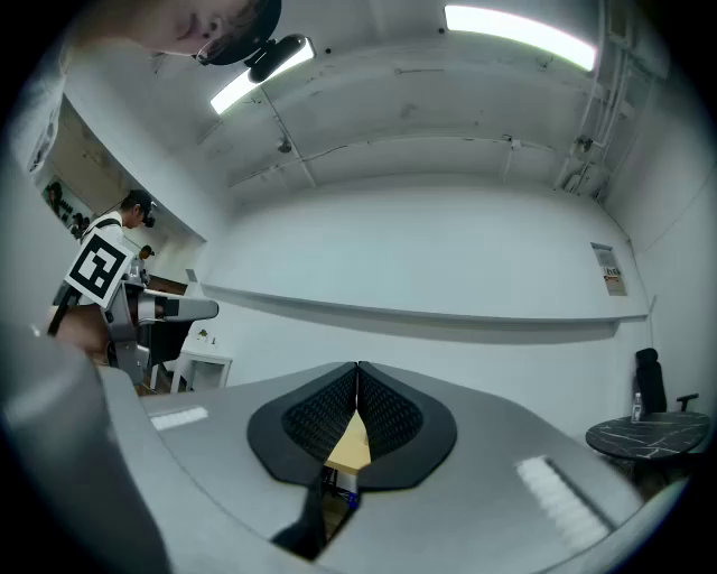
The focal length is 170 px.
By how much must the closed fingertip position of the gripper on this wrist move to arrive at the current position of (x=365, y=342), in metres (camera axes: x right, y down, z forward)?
(0.044, 0.388, 1.082)

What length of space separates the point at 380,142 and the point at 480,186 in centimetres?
112.1

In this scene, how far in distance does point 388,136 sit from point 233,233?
2461mm

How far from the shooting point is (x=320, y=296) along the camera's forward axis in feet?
4.176

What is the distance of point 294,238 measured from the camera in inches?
66.30

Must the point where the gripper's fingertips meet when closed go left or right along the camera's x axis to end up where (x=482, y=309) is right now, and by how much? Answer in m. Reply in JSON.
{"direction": "right", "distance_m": 0.777}

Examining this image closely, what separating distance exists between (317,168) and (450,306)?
2099 mm

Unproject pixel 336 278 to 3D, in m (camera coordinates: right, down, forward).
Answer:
(-0.187, -0.026, 1.310)

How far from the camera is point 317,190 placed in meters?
2.022

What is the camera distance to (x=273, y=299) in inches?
62.05

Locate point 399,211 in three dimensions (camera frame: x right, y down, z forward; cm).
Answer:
(35.8, -65.3, 147.9)

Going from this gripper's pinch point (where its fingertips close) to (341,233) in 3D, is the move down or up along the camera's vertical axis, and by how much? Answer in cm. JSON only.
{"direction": "up", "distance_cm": 49.9}

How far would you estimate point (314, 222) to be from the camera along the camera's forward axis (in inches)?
67.36

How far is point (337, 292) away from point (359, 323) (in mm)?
290

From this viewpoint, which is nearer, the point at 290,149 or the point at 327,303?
the point at 327,303

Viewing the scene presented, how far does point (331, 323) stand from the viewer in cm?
132.2

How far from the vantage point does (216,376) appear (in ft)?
4.060

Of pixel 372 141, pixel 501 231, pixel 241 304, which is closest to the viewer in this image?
pixel 501 231

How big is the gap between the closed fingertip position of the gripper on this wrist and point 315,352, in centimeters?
128.3

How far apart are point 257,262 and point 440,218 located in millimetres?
1886

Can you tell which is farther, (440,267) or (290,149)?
(290,149)

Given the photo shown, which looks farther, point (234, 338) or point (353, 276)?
point (234, 338)

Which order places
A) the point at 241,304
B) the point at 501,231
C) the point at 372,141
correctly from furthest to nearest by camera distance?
the point at 241,304 > the point at 372,141 > the point at 501,231

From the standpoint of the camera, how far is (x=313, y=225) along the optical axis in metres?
1.691

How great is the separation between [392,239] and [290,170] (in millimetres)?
1696

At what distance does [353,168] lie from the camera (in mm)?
1792

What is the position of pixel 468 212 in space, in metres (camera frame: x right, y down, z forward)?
(0.957, -0.615, 1.289)
